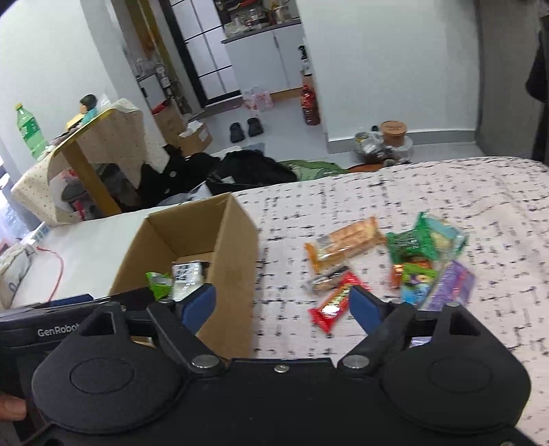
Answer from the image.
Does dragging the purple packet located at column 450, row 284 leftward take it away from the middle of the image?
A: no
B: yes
A: no
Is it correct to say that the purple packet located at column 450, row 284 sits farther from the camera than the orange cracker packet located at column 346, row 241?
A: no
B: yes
A: no
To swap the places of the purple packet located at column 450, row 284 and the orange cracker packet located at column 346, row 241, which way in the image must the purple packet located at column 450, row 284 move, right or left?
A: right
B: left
B: left
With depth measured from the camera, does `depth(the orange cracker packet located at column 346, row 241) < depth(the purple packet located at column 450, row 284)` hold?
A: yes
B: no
B: no
